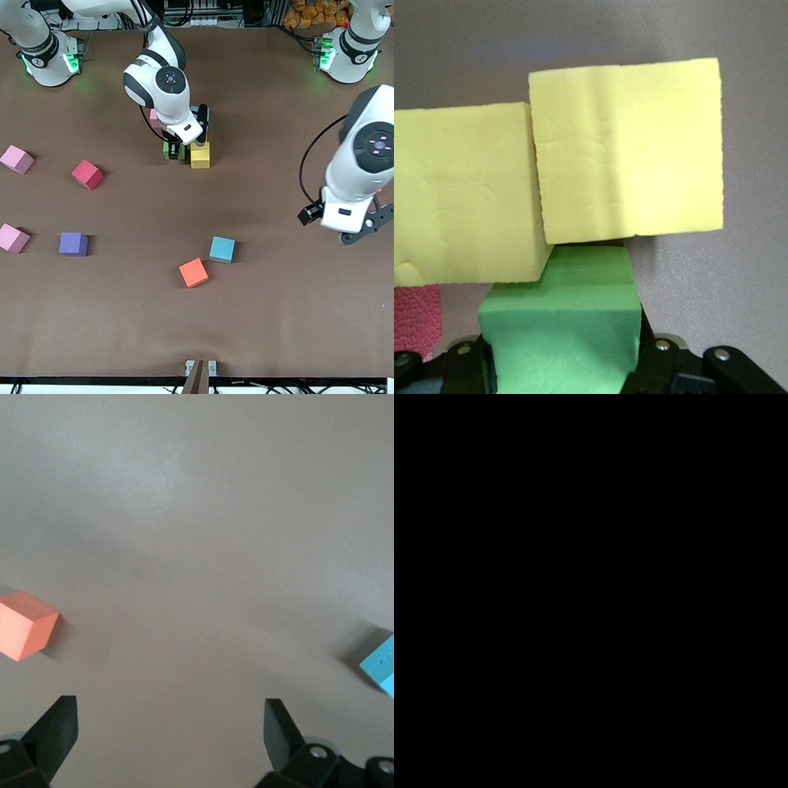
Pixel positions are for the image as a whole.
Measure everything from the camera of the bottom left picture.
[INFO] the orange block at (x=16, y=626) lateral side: Left.
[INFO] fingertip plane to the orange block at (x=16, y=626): 9.1 inches.
